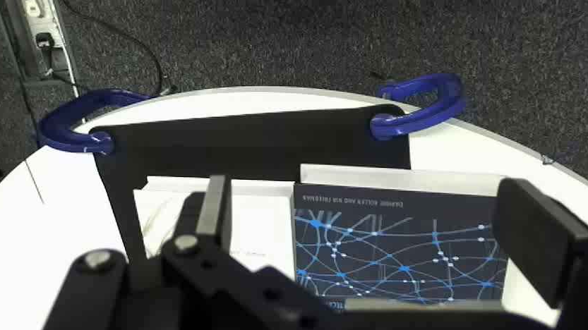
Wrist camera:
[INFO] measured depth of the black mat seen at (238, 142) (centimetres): 53.9
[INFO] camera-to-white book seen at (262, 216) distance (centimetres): 52.9
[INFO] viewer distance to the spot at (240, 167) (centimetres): 55.5
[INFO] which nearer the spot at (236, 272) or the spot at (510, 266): spot at (236, 272)
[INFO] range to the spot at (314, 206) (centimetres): 49.8
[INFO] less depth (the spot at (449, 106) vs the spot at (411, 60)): spot at (449, 106)
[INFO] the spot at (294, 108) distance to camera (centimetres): 50.8
